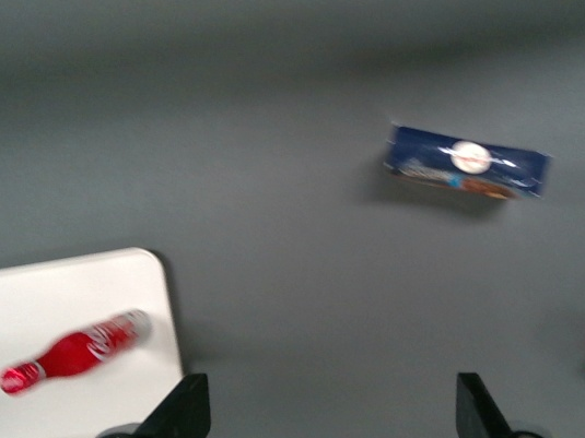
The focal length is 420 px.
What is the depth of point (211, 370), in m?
0.560
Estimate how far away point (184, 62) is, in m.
0.534
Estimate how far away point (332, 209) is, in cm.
53.3
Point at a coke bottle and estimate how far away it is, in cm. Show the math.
Position in the image: (91, 345)
Endpoints: (67, 334), (82, 372)
Apparent span = sqrt((82 - 67)^2 + (372 - 334)^2) = 41 px
True span ≈ 4.4 cm
Distance from the camera = focal length * true span / apparent span = 420 * 4.4 / 41 = 45.1 cm
